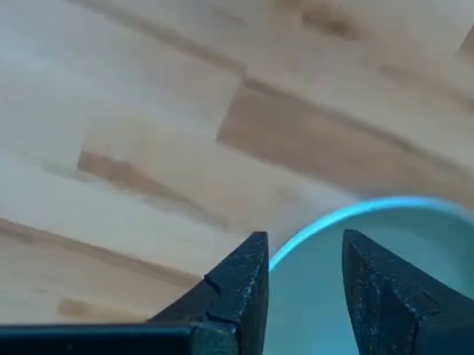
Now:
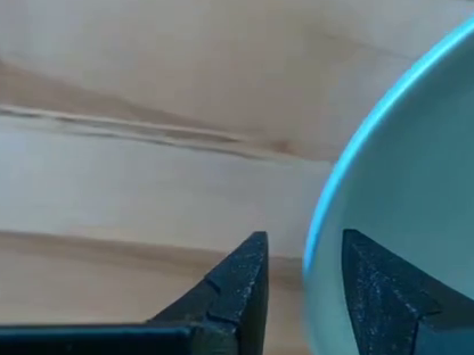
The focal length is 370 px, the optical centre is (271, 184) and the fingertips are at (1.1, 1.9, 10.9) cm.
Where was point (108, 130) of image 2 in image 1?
[170, 207]
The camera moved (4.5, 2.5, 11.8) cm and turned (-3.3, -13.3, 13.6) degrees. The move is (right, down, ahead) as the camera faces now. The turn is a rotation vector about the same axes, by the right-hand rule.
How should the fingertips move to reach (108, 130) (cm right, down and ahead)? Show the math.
In image 1: (170, 207)
Lens distortion: small
Without the rotation = (170, 207) rotated by (3.3, 13.3, -13.6) degrees = (263, 198)
Shift in x = 263 - 108 = 155 px
Pixels from centre = 263 - 271 = -8 px
Depth = (focal length * move right - pixels from centre * move ahead) / shift = (370 * 4.5 - (-8) * 11.8) / 155 = (1665 - (-94.4)) / 155 = 1759.4 / 155 = 11.4 cm
Right of the camera = (x - centre x) * depth / focal length = (108 - 271) * 11.4 / 370 = -5.0 cm
Down from the camera = (y - centre y) * depth / focal length = (130 - 184) * 11.4 / 370 = -1.7 cm
From the fingertips = (right, down, depth) - fingertips = (-5.0, -1.7, 11.4) - (1.1, 1.9, 10.9) = (-6.1, -3.6, 0.5) cm
Between the fingers? no
